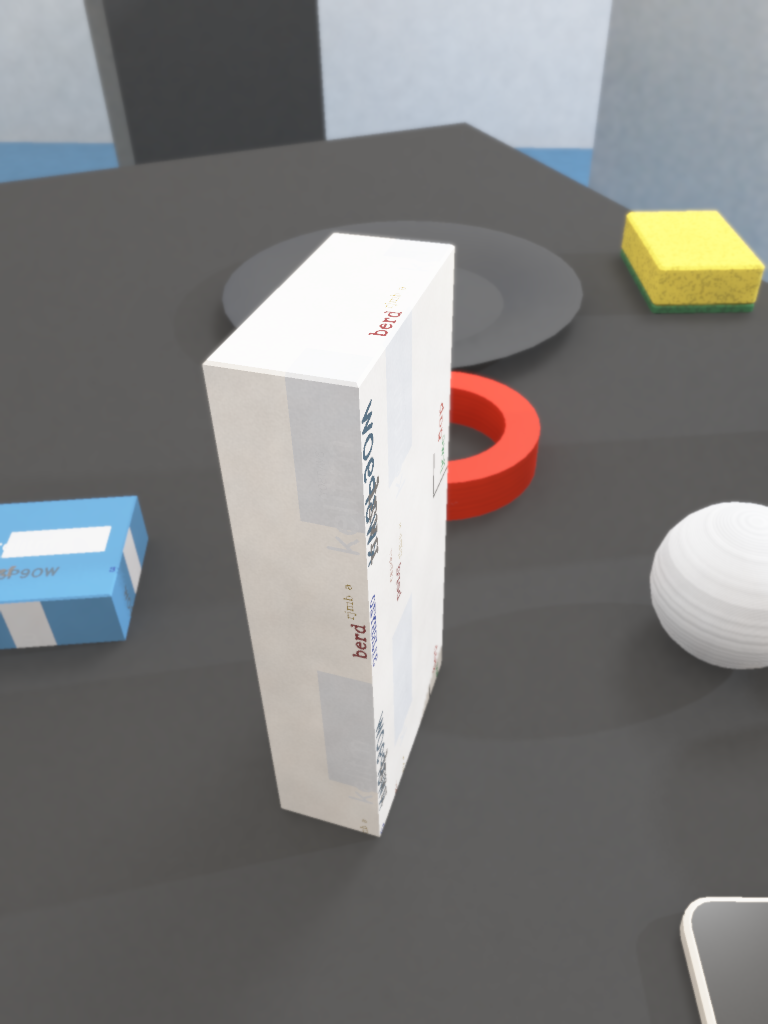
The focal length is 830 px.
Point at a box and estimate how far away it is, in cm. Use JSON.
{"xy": [341, 511], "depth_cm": 20.0}
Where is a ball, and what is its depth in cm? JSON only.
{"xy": [716, 585], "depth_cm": 30.8}
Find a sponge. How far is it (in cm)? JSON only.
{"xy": [690, 263], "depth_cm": 58.4}
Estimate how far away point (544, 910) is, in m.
0.268
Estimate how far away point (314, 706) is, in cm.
25.3
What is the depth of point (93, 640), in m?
0.362
